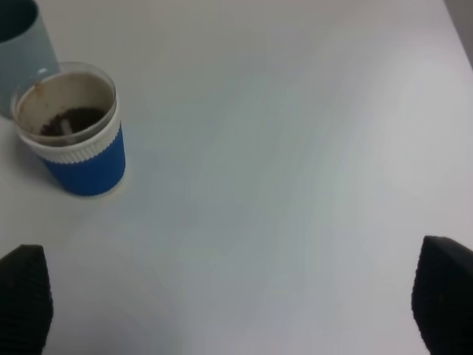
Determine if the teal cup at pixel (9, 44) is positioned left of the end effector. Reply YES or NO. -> YES.
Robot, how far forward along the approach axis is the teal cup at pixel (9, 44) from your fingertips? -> 29.5cm.
